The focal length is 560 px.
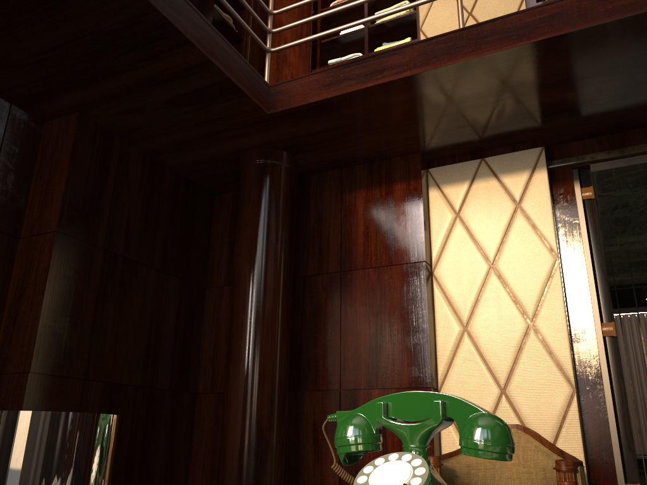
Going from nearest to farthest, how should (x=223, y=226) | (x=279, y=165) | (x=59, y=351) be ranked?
(x=59, y=351) < (x=279, y=165) < (x=223, y=226)

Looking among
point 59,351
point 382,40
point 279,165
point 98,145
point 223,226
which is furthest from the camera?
point 382,40

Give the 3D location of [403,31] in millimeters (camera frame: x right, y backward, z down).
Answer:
(535, -3747, -1409)

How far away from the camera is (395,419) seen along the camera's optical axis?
583mm

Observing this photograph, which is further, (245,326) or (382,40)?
(382,40)

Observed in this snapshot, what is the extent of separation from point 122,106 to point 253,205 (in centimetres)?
78

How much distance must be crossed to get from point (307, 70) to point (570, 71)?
185cm

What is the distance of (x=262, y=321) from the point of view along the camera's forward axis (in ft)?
8.77

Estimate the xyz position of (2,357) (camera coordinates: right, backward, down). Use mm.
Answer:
(-1347, -2353, 482)

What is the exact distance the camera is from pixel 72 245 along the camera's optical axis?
2520mm

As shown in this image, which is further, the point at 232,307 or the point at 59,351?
the point at 232,307

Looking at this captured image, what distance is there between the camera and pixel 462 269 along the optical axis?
2.77 m

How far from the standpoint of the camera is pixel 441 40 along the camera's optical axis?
2.35 meters

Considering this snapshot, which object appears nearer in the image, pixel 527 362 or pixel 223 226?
pixel 527 362

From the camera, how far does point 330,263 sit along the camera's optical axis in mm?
3008

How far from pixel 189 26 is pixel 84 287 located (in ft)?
4.08

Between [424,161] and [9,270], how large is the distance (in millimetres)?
2097

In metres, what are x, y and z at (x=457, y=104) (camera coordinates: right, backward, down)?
(0.61, -2.56, -0.63)

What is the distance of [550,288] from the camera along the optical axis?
8.40 feet

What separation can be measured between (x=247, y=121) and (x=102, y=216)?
835mm

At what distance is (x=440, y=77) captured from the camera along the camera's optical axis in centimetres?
237

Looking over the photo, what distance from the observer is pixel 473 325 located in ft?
8.72

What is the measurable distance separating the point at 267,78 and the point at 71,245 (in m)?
1.22
